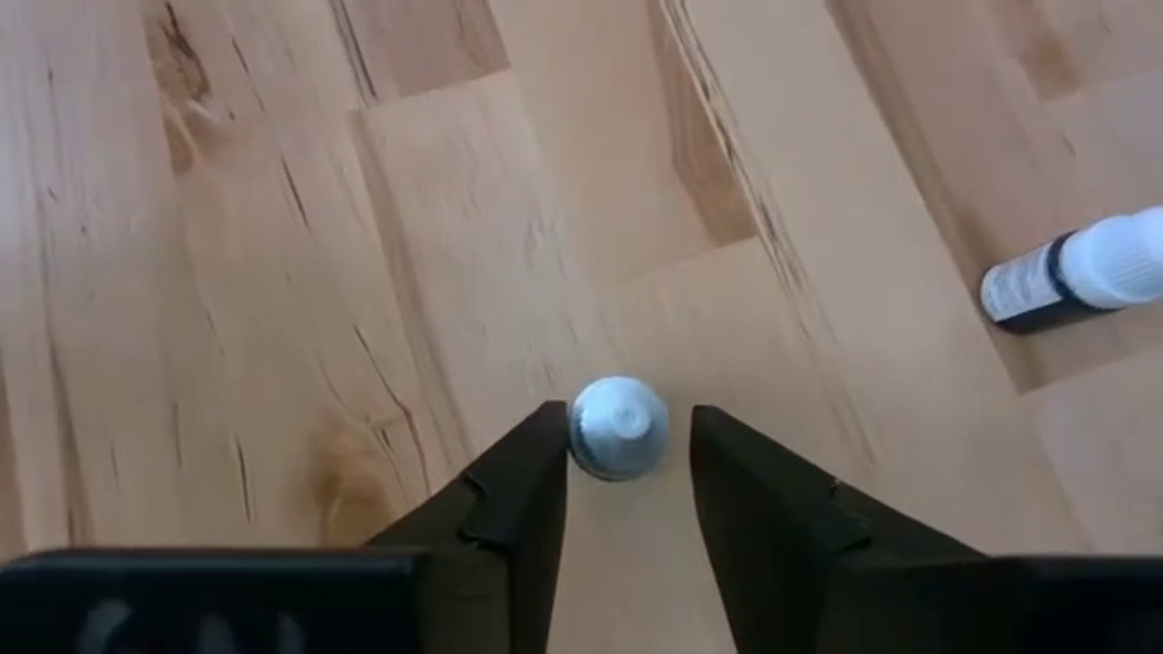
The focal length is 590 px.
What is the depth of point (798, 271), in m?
0.143
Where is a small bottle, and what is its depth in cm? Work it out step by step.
Pixel: (1087, 275)
Edges: (1066, 235), (1088, 317)
Apparent size = √((1088 - 1066)² + (317 - 235)²) = 85 px
Physical size ≈ 1.8 cm
Depth = focal length · physical size / apparent size = 590 · 1.8 / 85 = 12.5 cm
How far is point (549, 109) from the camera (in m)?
0.151
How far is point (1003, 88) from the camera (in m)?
0.156
